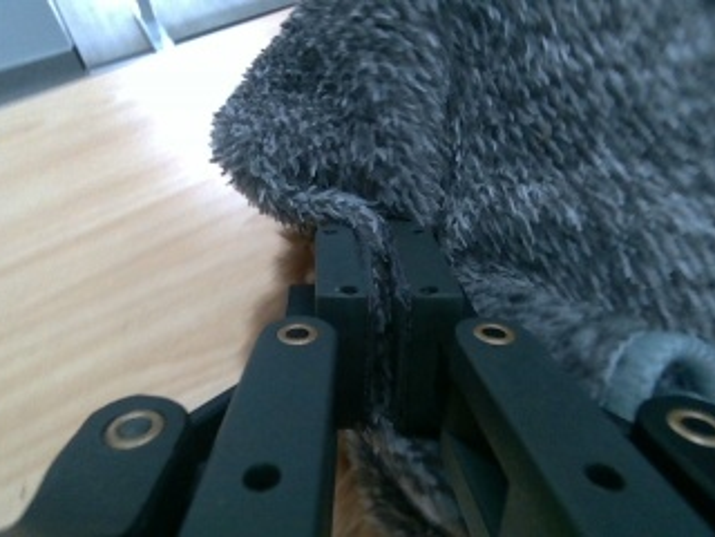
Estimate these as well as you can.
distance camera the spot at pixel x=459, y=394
7.9 cm
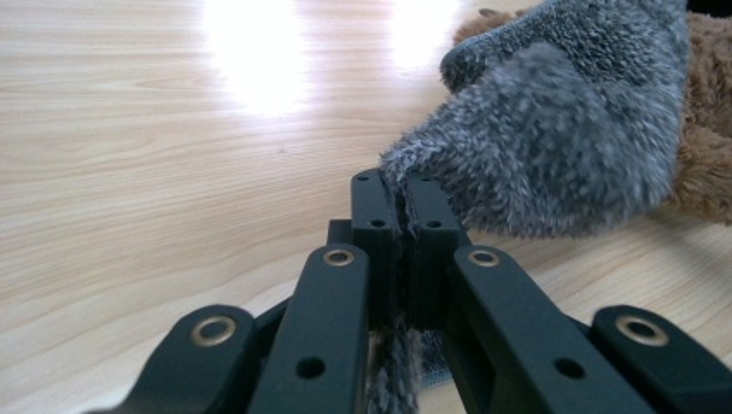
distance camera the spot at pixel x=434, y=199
9.8 cm
